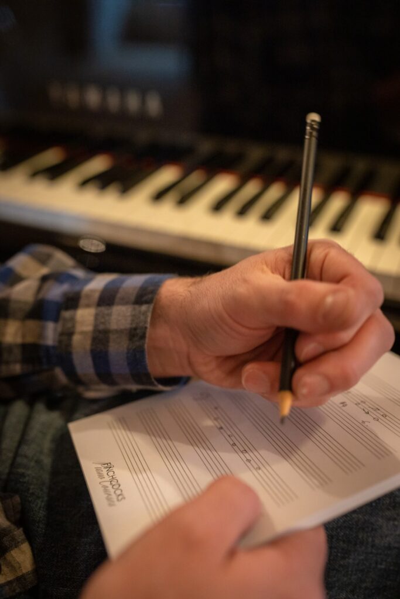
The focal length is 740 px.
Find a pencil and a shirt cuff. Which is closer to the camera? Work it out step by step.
Pencil: pixel (298, 256), depth: about 38.2 cm
Shirt cuff: pixel (108, 334), depth: about 47.2 cm
Comparison: 38.2 < 47.2
Closer: pencil
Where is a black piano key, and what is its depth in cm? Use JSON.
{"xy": [154, 163], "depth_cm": 72.4}
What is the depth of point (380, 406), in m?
0.413
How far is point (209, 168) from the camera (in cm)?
69.8
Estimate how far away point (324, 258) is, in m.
0.388
